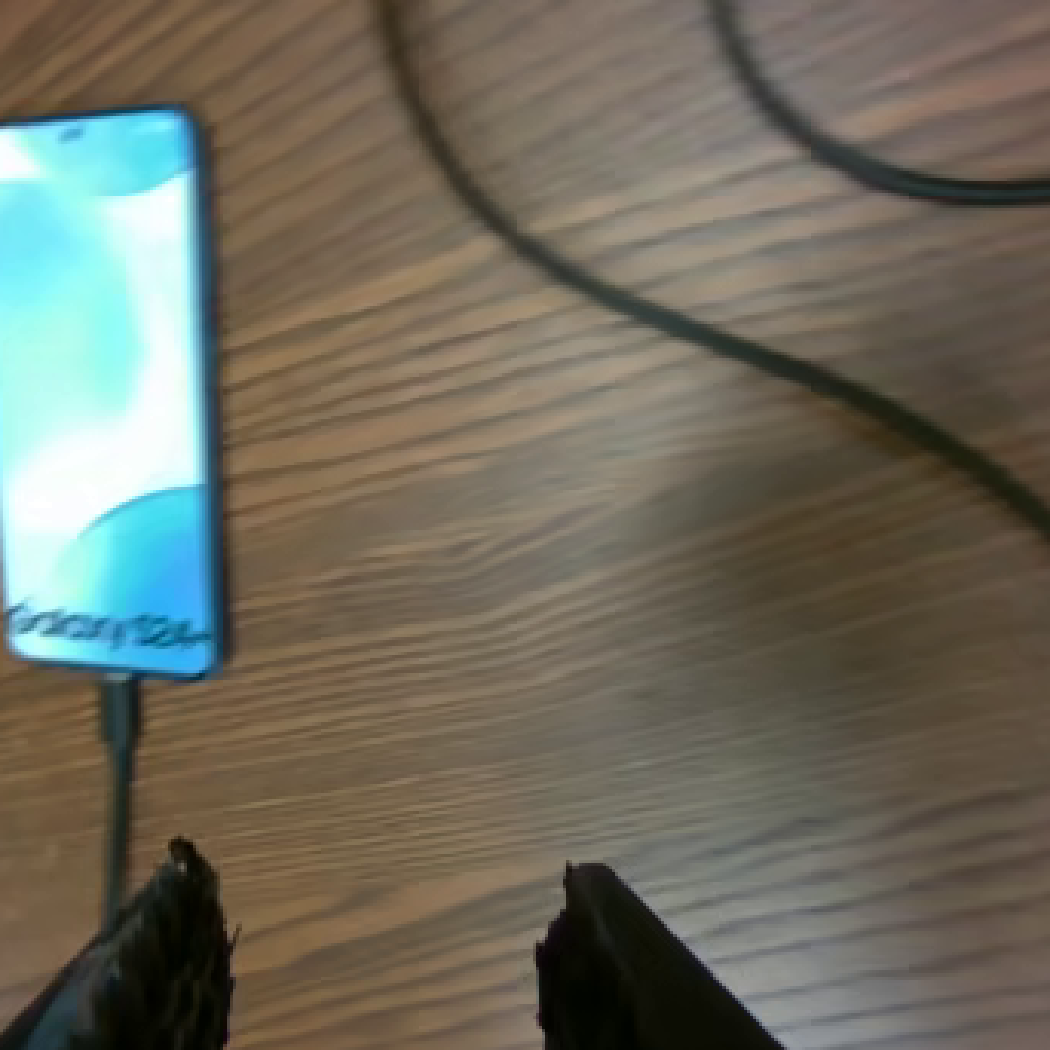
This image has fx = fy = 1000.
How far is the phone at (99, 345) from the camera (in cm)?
27.8
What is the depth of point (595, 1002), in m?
0.080
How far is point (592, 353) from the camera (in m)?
0.245
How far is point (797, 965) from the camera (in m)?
0.257
